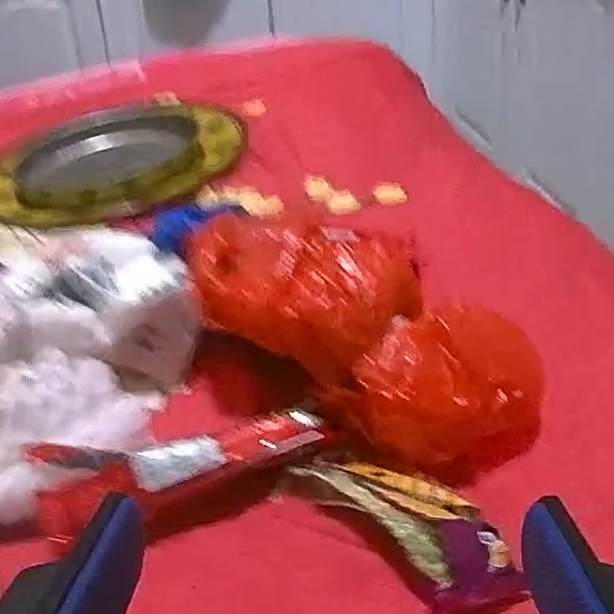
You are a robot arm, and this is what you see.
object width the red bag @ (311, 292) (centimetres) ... 5.0
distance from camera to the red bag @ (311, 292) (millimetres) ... 211
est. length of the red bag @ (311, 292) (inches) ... 2.9
